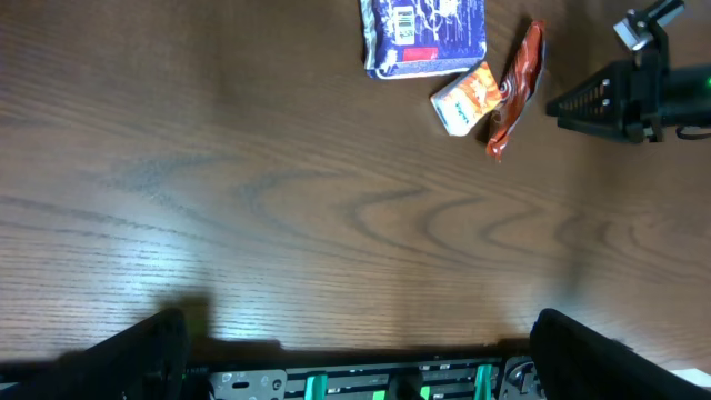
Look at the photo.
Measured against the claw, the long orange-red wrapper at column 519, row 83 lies right.
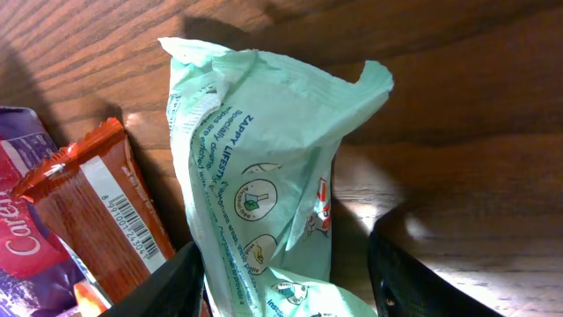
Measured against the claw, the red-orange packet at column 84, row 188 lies left.
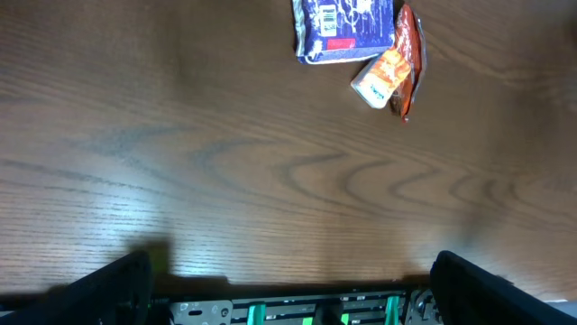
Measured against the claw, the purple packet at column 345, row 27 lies right.
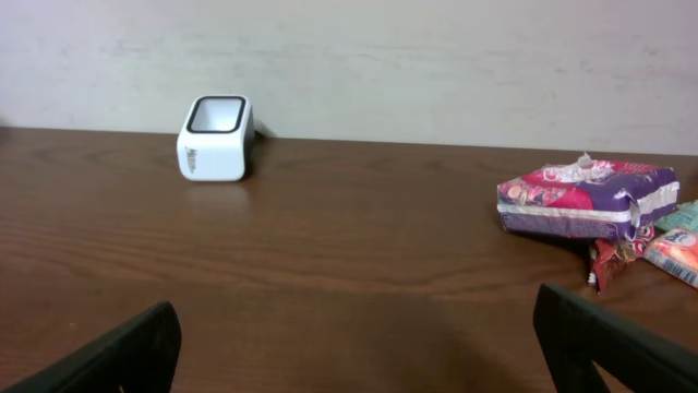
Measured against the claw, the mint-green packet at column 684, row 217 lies right.
